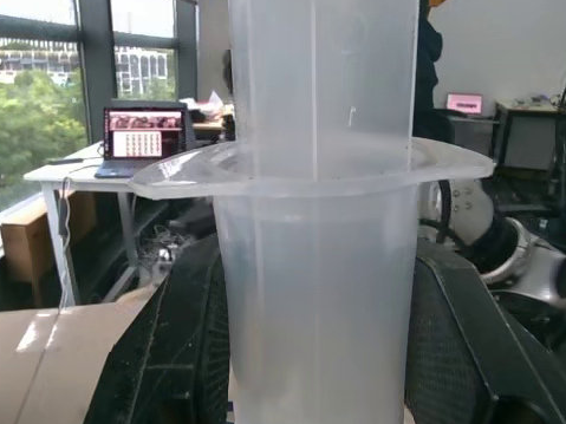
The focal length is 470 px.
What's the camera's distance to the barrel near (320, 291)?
7.5 centimeters

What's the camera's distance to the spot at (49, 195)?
134.1 centimeters

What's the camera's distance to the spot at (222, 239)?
8.2 centimeters

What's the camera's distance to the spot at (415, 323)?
8.4 centimeters

